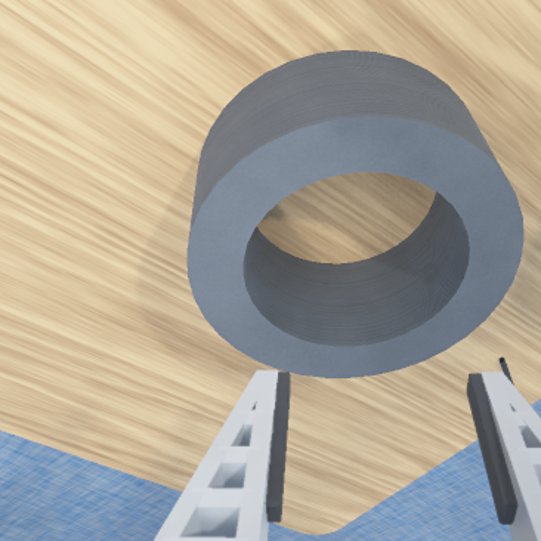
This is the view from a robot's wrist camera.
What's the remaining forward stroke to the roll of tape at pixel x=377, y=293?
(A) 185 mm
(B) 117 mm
B
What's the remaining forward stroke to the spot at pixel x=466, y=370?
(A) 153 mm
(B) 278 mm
A
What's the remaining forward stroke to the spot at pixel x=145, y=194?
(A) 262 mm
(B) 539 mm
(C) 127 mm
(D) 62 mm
C
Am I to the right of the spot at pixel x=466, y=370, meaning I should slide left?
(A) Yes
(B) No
B
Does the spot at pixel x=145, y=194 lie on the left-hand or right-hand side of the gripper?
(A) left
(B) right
A
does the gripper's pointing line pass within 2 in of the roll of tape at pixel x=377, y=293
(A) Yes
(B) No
B
